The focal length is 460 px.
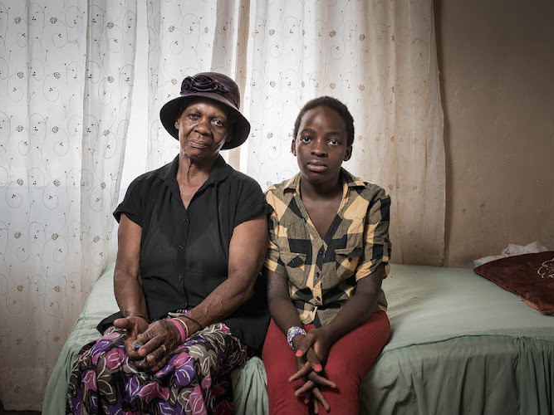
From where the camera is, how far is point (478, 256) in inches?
126

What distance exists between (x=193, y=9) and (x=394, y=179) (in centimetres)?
156

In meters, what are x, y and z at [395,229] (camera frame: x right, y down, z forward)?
(0.75, 0.14, 2.94)

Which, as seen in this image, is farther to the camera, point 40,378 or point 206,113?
point 40,378

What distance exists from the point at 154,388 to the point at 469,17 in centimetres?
293

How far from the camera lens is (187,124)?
174 centimetres

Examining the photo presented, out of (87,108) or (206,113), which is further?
(87,108)

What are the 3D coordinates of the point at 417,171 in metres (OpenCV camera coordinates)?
(0.88, -0.23, 2.91)

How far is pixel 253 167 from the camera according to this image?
2.69 meters

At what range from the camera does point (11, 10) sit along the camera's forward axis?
2378 mm

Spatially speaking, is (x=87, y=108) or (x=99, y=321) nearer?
(x=99, y=321)

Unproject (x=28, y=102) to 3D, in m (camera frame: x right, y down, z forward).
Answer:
(-1.30, -0.55, 2.41)

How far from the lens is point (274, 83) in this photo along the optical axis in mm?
2664

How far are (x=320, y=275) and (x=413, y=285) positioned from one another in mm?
1018

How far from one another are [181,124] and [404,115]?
1640 millimetres

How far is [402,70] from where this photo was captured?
9.45ft

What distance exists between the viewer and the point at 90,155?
2463 millimetres

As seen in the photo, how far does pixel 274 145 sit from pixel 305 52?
588 millimetres

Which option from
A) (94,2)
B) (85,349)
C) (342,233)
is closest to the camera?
(85,349)

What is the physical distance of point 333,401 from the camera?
53.2 inches

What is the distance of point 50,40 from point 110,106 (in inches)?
18.0

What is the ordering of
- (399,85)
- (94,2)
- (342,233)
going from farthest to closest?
(399,85) → (94,2) → (342,233)

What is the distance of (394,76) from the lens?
2845 millimetres
